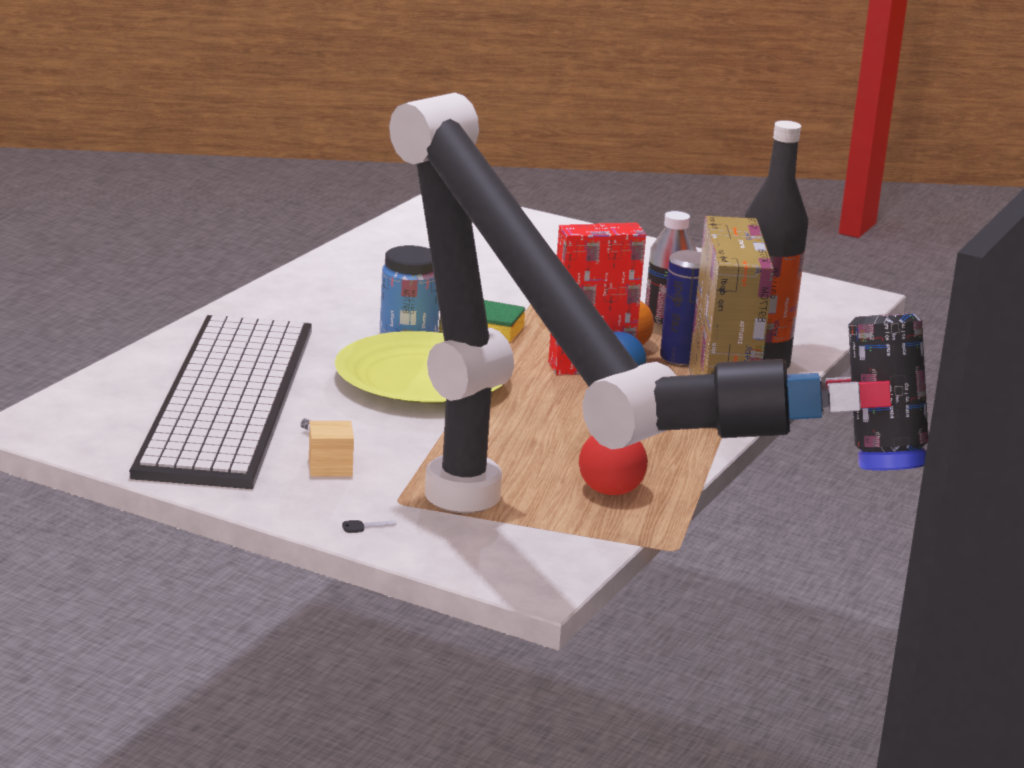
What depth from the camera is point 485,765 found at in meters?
3.00

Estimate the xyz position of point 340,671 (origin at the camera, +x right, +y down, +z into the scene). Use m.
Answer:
(-0.257, 0.431, 3.207)

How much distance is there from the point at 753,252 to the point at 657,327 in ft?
1.00

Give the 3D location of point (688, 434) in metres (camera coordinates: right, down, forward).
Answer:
(0.199, 0.057, 2.415)

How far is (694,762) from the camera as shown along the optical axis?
3.04 meters

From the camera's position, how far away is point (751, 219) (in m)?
2.50

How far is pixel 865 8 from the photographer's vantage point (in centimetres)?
539.5

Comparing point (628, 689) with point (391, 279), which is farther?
point (628, 689)

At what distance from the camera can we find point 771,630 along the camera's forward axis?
3402 mm

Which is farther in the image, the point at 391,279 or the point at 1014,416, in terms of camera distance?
the point at 391,279

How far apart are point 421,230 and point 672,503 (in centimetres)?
85.6

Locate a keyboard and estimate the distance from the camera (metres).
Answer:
(223, 403), 2.372 metres

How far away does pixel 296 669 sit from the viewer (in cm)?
320.4

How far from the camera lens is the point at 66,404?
2.38m

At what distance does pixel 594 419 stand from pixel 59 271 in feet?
9.87

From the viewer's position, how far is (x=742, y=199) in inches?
211.75

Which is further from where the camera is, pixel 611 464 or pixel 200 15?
pixel 200 15

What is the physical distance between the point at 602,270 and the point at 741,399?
2.416 feet
